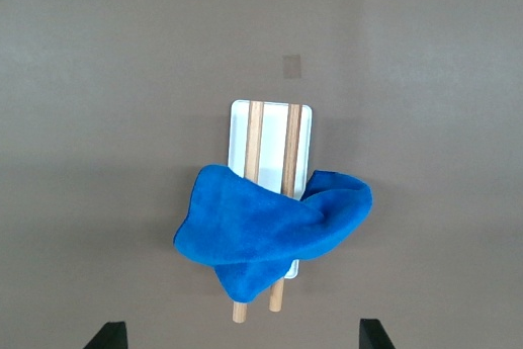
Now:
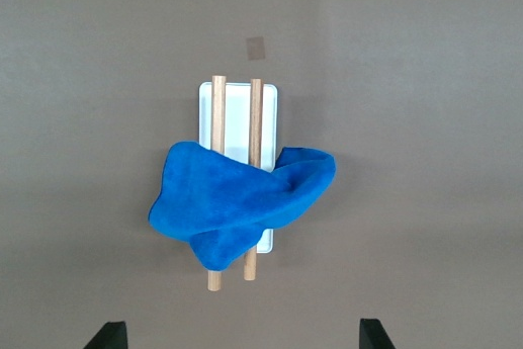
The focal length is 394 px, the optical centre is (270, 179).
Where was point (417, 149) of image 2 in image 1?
[455, 178]
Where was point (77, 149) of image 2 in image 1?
[103, 162]
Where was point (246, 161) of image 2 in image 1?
[279, 189]
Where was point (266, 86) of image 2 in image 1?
[302, 109]
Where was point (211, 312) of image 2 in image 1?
[231, 334]
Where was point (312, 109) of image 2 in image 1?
[347, 132]
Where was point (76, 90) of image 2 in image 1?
[105, 102]
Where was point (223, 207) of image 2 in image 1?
[254, 240]
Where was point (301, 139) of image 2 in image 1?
[334, 162]
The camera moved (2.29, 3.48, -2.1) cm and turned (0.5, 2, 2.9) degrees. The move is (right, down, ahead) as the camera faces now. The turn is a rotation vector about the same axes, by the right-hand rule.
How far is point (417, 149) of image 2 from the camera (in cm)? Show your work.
Match in image 1: (455, 178)
Lens distortion: small
With the camera's turn undone = (455, 178) rotated by (-0.5, -2, -2.9) degrees = (438, 173)
Parallax in y = 173 - 149 = 24 px
Pixels from centre = 173 - 179 = -6 px
Depth = (focal length * move down - pixels from centre * move ahead) / parallax = (394 * 3.48 - (-6) * (-2.1)) / 24 = (1371.12 - 12.6) / 24 = 1358.52 / 24 = 56.6 cm
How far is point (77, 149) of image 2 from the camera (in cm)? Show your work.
Match in image 1: (103, 162)
Lens distortion: small
With the camera's turn undone = (103, 162) rotated by (-0.5, -2, -2.9) degrees = (86, 174)
Parallax in y = 174 - 149 = 25 px
Pixels from centre = 174 - 179 = -5 px
Depth = (focal length * move down - pixels from centre * move ahead) / parallax = (394 * 3.48 - (-5) * (-2.1)) / 25 = (1371.12 - 10.5) / 25 = 1360.62 / 25 = 54.4 cm
